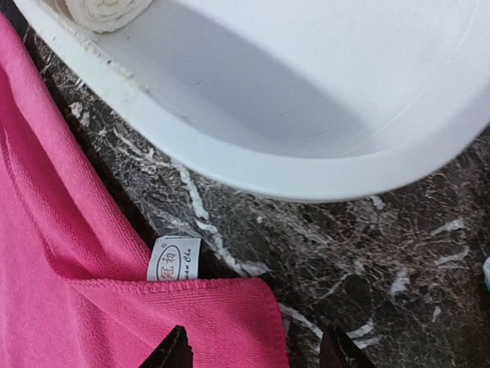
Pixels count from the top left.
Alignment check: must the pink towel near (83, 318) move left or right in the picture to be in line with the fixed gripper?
right
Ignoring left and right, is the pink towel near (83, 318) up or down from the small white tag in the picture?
down
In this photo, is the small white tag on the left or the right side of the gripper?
left
